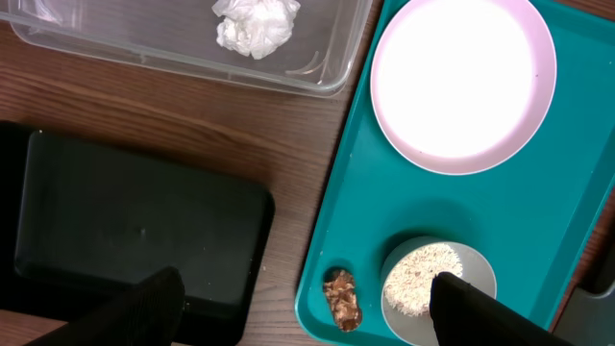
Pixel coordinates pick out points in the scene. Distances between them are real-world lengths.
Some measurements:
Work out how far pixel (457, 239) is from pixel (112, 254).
15.3 inches
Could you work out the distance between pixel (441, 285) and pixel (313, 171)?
10.0 inches
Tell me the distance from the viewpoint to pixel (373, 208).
13.6 inches
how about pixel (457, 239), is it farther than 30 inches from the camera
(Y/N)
N
